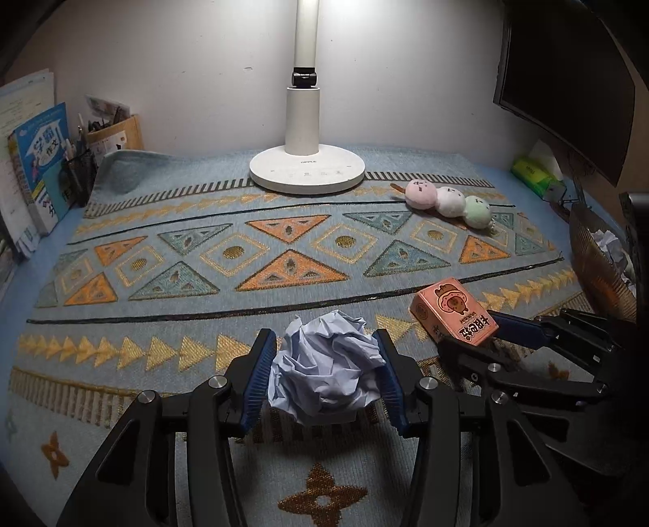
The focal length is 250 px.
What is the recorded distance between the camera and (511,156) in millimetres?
443

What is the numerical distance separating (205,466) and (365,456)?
9.7 centimetres

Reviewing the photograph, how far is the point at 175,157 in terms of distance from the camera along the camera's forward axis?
1.096 ft

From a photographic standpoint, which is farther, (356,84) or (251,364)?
(356,84)

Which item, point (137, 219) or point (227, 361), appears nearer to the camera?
point (227, 361)

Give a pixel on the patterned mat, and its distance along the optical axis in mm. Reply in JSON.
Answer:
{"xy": [284, 243], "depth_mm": 218}

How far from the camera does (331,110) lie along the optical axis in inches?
13.88

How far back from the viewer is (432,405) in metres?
0.061

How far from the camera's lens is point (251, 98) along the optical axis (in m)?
0.315

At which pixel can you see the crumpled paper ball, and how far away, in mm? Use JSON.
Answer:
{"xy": [327, 371], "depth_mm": 93}

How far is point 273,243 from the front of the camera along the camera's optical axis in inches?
8.60

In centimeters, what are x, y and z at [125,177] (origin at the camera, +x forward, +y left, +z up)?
(27.7, 30.3, 14.3)

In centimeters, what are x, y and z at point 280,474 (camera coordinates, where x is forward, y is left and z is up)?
(9.5, 2.1, -10.5)

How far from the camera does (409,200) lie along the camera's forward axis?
26.2 centimetres

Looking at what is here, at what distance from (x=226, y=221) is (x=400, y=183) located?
0.234 m

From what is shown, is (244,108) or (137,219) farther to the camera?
(244,108)

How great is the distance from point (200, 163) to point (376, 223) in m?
0.306

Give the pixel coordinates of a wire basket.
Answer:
(600, 268)

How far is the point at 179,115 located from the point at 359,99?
30.2 cm

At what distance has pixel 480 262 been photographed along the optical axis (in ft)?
0.707
